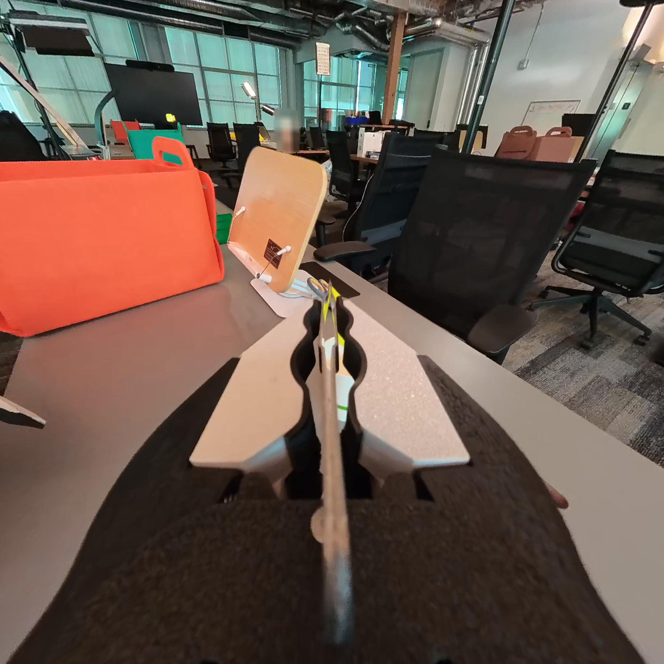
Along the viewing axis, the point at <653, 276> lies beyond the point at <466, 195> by 57.3 cm.
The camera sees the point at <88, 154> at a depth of 107.5 cm.
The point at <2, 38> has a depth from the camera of 457.3 cm.
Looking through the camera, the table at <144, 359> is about 51.0 cm away.
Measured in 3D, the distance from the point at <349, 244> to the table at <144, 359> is 72.0 cm.
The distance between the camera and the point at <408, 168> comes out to 118.1 cm.
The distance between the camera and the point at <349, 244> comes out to 98.4 cm.
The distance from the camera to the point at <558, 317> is 194.8 cm.
